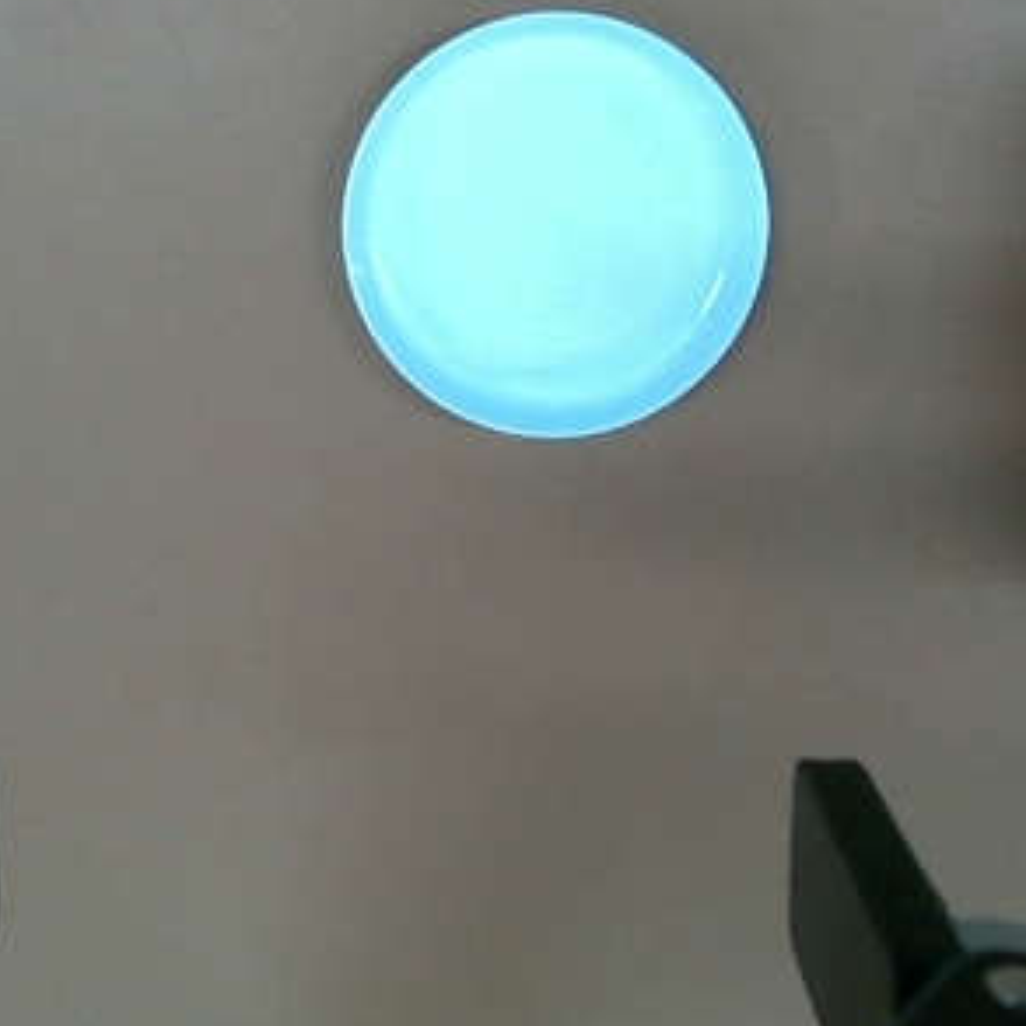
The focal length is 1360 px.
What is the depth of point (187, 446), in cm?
62.4
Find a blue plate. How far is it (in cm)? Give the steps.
Pixel: (555, 211)
Edge pixels: (344, 224), (768, 224)
Span in pixels = 768 - 344 = 424 px
Actual span ≈ 18.6 cm
Depth = focal length · actual span / span in pixels = 1360 · 18.6 / 424 = 59.7 cm
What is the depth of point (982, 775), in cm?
65.9
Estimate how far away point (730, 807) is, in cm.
65.8
